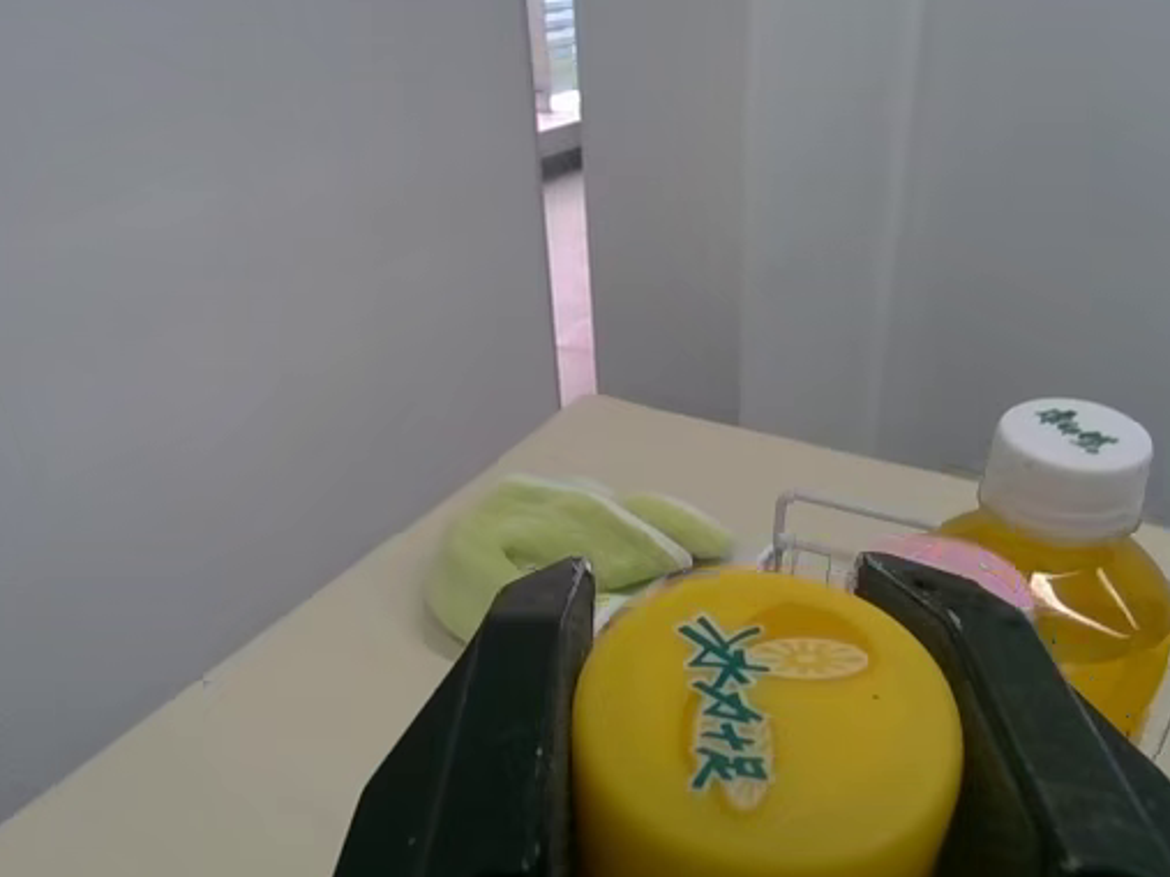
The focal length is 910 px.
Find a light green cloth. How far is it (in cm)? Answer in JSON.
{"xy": [531, 525], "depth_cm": 60.3}
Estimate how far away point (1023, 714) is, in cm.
6.7
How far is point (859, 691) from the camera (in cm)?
7.1
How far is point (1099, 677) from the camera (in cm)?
19.9
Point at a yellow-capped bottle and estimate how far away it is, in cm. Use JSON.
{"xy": [1065, 483], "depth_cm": 18.8}
